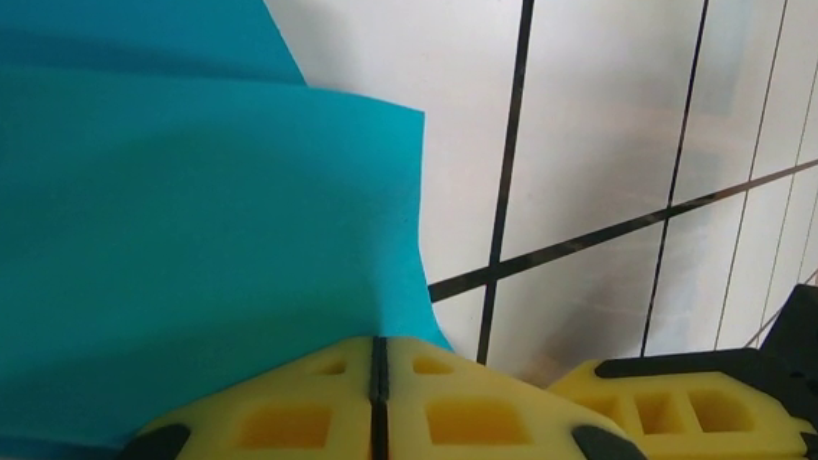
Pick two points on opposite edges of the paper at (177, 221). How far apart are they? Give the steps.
Physical size ≈ 3.9 cm
Edges: (177, 80), (177, 405)
Size in the image = 405 - 80 = 325 px
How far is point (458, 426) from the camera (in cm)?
7.2
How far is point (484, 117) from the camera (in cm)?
10.6
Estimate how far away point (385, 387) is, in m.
0.075
